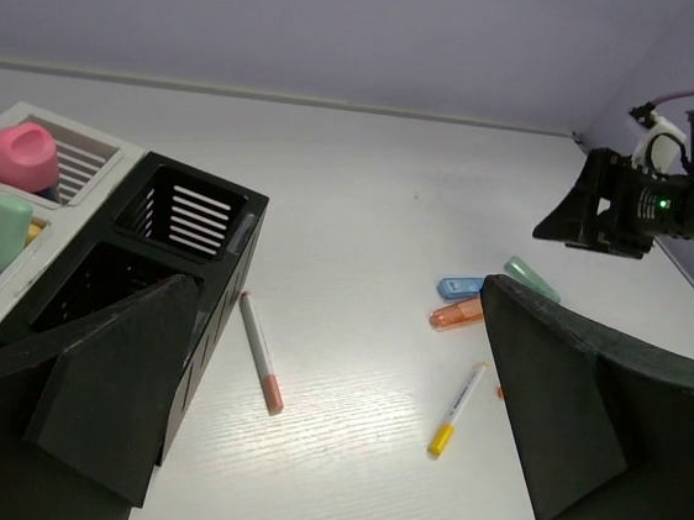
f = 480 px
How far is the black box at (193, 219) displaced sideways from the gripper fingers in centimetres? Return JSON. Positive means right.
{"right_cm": -13.7}

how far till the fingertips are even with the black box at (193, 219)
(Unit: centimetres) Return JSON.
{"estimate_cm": 19.3}

